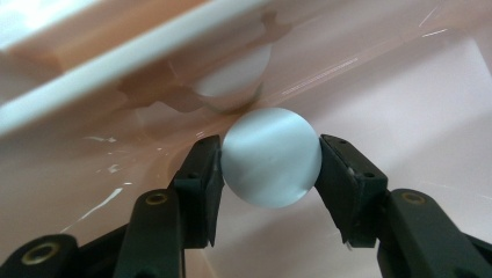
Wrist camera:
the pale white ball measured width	3.7 cm
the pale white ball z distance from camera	9.4 cm
